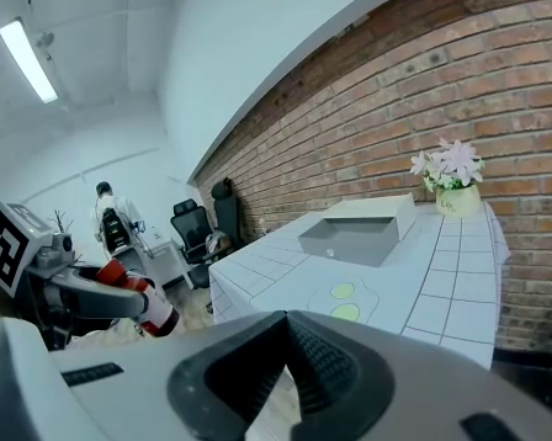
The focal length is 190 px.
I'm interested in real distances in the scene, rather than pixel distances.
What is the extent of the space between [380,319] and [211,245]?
5.371 ft

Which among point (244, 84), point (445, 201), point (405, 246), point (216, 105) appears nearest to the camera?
point (405, 246)

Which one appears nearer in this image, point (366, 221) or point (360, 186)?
point (366, 221)

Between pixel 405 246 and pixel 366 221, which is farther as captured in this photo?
pixel 366 221

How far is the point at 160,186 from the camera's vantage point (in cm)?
271.6

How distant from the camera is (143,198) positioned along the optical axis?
8.475 feet

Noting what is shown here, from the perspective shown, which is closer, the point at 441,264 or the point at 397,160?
the point at 441,264

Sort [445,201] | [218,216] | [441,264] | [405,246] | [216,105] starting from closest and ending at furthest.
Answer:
[441,264] → [405,246] → [445,201] → [216,105] → [218,216]

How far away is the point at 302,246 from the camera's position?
0.540 m

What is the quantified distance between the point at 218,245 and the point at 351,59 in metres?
1.574

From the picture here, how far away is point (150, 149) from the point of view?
2615 mm

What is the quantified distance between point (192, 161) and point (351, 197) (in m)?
1.904

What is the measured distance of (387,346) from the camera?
0.178 ft

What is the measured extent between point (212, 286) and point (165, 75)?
106.20 inches

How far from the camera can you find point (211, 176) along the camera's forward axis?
85.15 inches

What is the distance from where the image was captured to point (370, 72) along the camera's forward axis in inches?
20.03

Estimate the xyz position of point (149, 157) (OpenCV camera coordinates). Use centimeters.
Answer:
(-203.1, -102.1, 261.5)

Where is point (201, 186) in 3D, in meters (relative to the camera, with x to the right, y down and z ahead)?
(-1.109, -0.505, 2.660)

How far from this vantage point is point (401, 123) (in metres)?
0.512

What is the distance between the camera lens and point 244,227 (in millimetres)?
1912

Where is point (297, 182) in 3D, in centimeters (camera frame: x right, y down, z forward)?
(12.1, -21.3, 103.8)

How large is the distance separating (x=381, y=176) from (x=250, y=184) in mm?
1023

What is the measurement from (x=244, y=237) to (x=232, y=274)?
1.461 m
